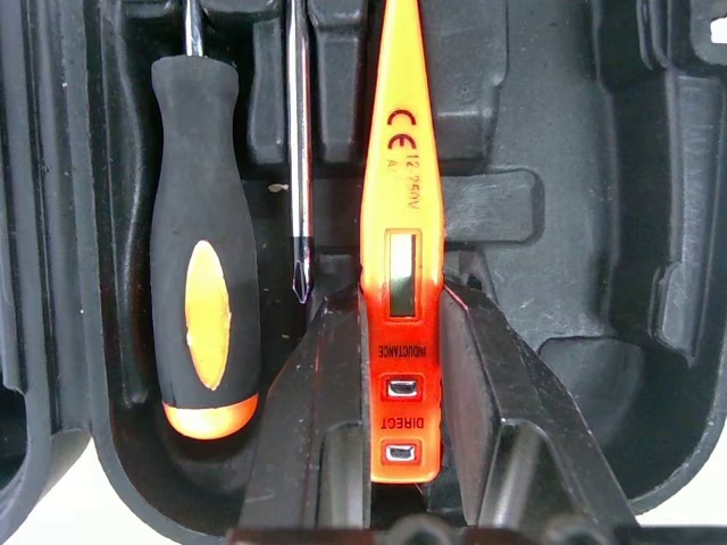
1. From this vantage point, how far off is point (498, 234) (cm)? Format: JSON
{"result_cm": 11.5}
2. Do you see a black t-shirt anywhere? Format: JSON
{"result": false}
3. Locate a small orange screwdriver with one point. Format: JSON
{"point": [395, 240]}
